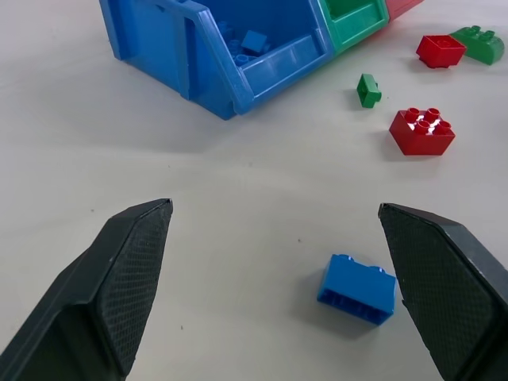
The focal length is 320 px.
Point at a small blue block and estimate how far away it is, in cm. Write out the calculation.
Pixel: (357, 289)
Endpoints: (324, 274), (395, 303)
Size in the image = √((395 - 324)² + (303 - 274)²) = 77 px
Physical size ≈ 3.2 cm
Distance from the camera = focal length · physical size / size in the image = 320 · 3.2 / 77 = 13.3 cm
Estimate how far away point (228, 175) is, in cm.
20.6
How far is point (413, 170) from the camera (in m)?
0.22
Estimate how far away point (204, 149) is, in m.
0.22
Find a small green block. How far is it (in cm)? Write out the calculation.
Pixel: (486, 47)
Endpoints: (471, 57), (482, 32)
Size in the image = √((482 - 471)² + (57 - 32)²) = 27 px
Physical size ≈ 2.8 cm
Distance from the camera = focal length · physical size / size in the image = 320 · 2.8 / 27 = 33.2 cm
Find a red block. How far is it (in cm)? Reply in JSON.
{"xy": [421, 132], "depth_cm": 21.7}
